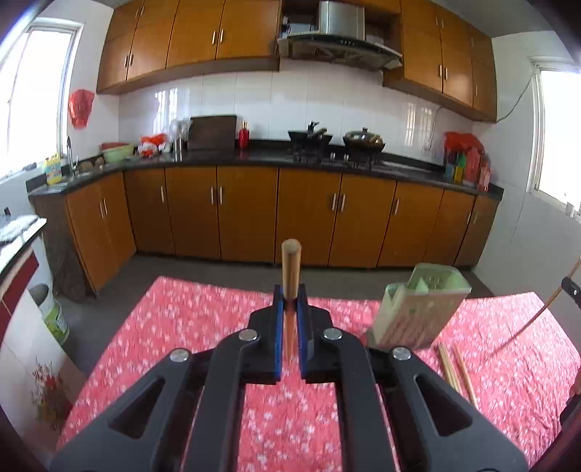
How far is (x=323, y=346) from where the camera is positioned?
74 mm

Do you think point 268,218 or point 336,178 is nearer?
point 336,178

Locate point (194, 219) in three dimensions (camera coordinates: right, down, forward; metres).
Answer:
(-0.639, -0.120, 1.395)

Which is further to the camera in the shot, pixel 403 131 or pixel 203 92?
pixel 403 131

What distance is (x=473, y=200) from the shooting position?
1.299 metres

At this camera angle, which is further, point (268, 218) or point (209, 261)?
point (209, 261)

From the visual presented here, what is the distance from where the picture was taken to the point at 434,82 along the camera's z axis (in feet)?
3.630

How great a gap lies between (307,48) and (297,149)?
77.4cm

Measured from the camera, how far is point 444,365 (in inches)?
10.55

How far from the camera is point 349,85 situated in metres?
1.476

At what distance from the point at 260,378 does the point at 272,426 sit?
0.234 m

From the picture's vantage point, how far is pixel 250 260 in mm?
1546

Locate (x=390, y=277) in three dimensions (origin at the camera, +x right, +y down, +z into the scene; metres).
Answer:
(0.757, 0.308, 1.546)

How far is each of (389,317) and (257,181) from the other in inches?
45.09

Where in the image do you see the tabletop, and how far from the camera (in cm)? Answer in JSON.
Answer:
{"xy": [182, 326], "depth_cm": 33.2}

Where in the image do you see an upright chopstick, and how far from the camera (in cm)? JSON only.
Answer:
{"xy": [291, 268], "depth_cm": 9.5}

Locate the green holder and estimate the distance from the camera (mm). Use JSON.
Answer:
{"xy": [418, 308], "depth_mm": 261}

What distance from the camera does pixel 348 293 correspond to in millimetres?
1378

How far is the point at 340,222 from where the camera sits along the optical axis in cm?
141.0

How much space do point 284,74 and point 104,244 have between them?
183.4 centimetres
